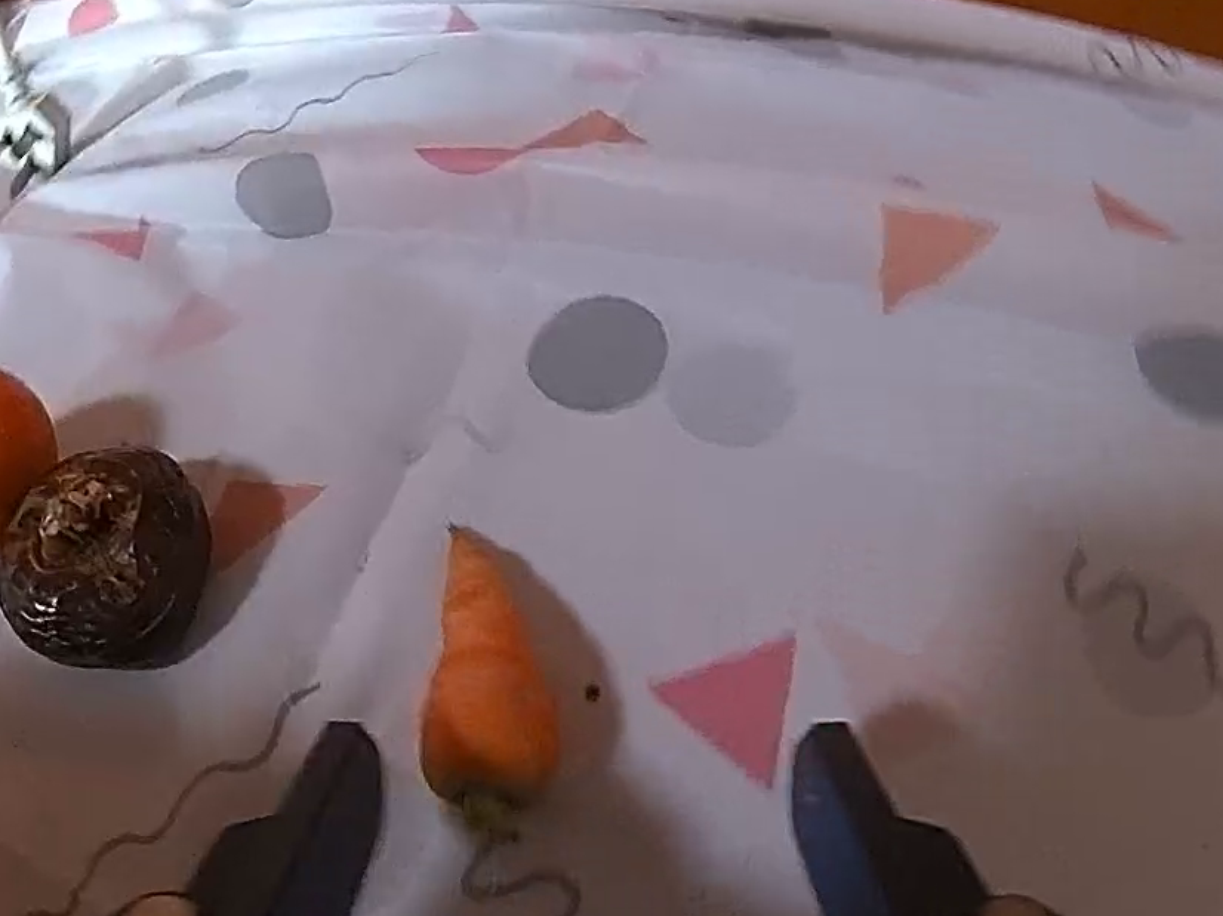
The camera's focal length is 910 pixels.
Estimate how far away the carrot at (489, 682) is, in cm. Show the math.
True size ≈ 1.7 cm
Edges: (432, 674), (548, 691)
Size in the image = sqrt((548 - 432)^2 + (691 - 674)^2) = 117 px
Depth = focal length * true size / size in the image = 910 * 1.7 / 117 = 13.2 cm
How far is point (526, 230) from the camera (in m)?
0.209
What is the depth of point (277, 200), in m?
0.224
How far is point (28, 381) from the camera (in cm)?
20.1
